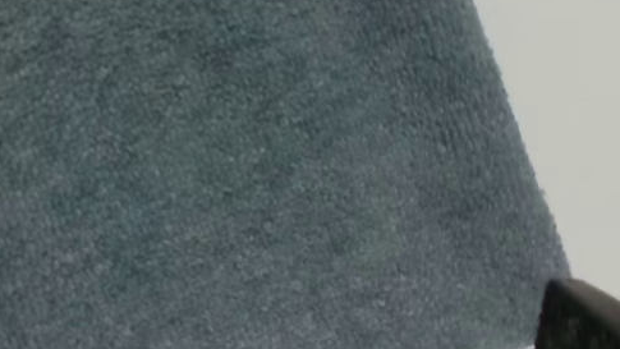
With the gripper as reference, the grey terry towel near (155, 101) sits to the left.
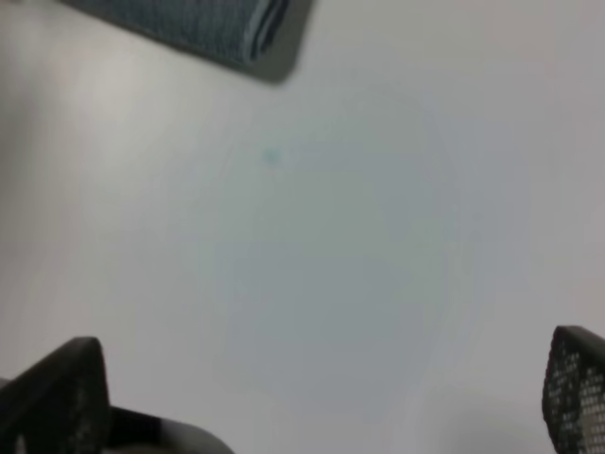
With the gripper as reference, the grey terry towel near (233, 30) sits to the left.
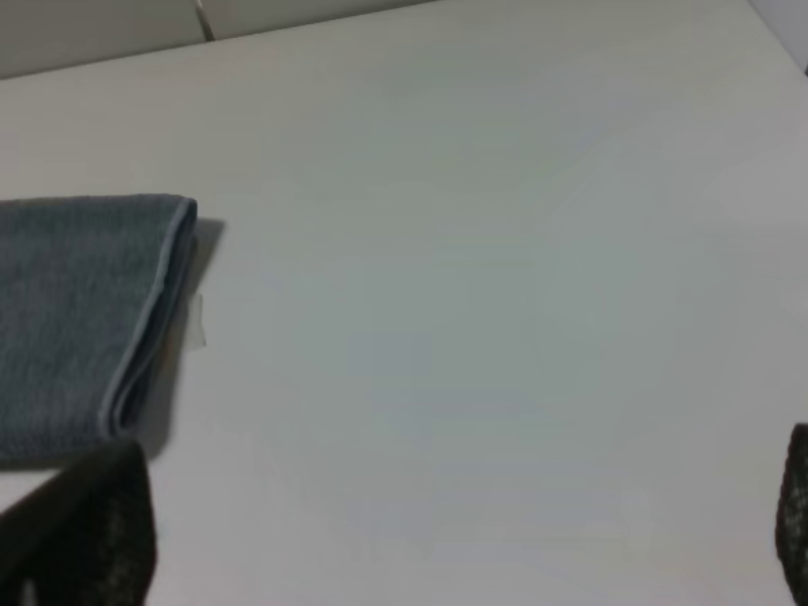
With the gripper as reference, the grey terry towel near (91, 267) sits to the left.
